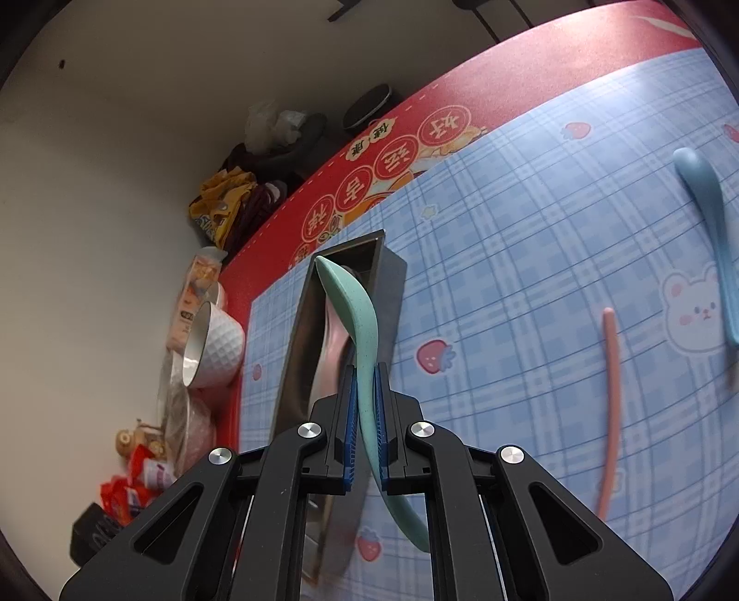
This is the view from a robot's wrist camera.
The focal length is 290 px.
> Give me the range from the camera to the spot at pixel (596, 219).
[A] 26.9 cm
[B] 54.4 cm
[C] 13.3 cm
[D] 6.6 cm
[C] 13.3 cm
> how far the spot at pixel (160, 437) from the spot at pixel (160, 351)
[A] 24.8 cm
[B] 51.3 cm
[A] 24.8 cm
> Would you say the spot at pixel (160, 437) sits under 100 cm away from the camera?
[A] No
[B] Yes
[B] Yes
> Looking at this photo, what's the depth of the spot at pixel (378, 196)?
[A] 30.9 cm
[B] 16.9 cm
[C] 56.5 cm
[A] 30.9 cm
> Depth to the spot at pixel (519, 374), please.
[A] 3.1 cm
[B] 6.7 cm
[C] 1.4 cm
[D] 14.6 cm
[D] 14.6 cm
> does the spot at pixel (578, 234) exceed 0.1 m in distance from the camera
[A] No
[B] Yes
[B] Yes
